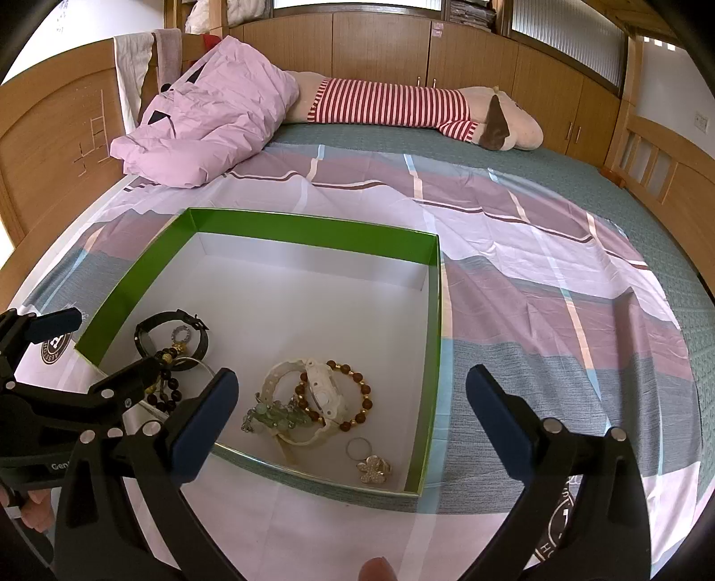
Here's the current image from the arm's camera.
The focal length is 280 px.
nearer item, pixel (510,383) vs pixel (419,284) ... pixel (510,383)
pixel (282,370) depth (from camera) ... 20.0 centimeters
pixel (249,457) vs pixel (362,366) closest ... pixel (249,457)
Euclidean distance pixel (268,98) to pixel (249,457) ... 77.7 centimeters
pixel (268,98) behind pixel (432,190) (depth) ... 12.8 centimeters
